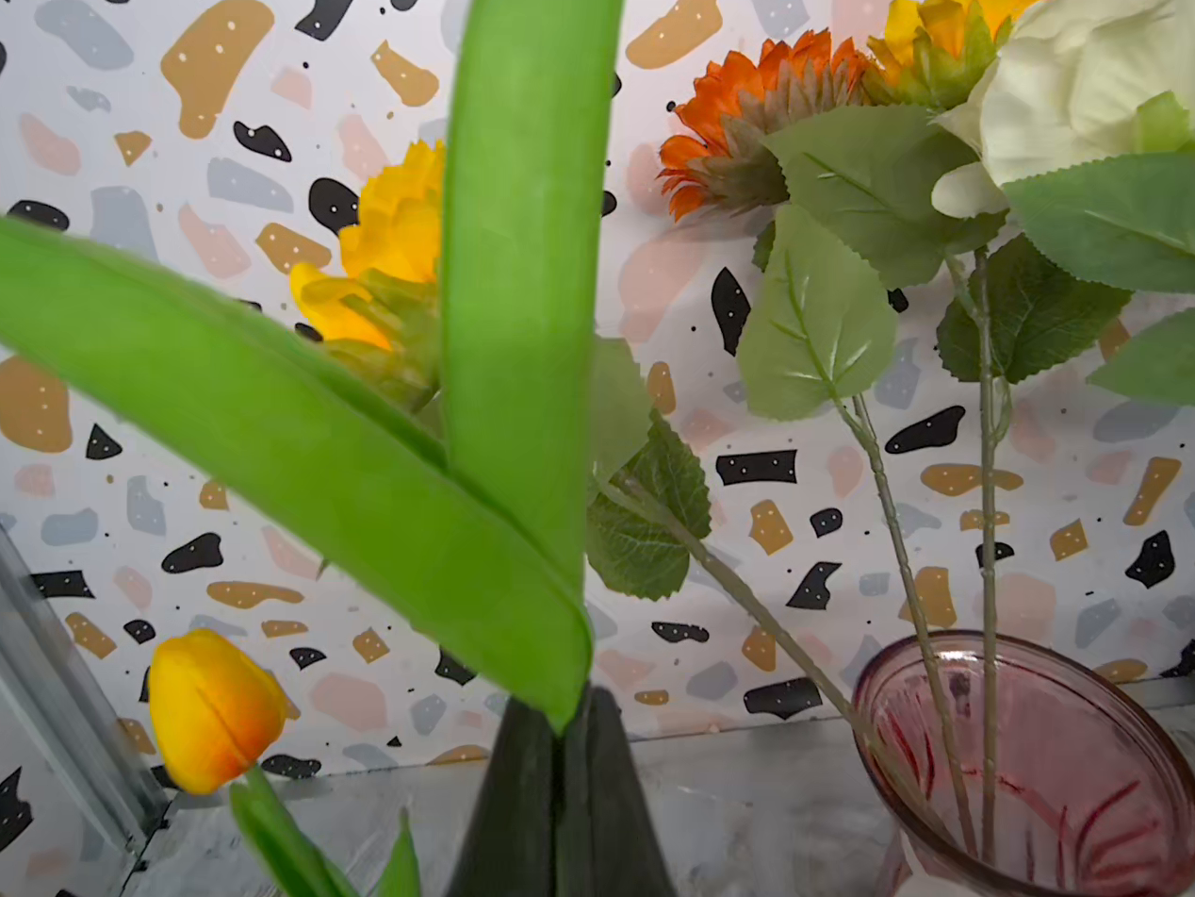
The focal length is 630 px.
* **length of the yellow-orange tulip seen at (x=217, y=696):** 4.3 centimeters.
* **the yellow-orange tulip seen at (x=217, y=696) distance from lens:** 18.6 centimeters.
